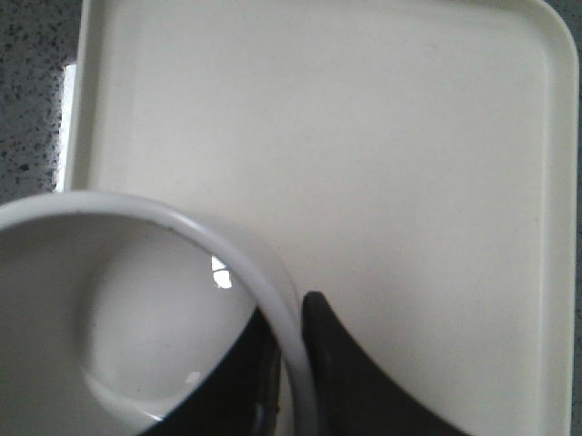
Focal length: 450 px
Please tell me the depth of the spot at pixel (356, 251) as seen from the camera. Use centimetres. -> about 20.1 centimetres
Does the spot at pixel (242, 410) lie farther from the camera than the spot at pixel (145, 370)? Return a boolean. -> false
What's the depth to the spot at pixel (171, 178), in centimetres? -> about 18.8 centimetres
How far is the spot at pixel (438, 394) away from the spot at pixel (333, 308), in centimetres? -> about 6.4 centimetres
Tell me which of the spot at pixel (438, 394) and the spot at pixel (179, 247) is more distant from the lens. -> the spot at pixel (438, 394)
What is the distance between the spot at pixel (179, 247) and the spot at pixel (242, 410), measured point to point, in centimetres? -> about 11.5 centimetres
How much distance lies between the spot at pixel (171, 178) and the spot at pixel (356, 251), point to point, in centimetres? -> about 8.7 centimetres
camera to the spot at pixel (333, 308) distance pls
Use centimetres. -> about 19.5 centimetres
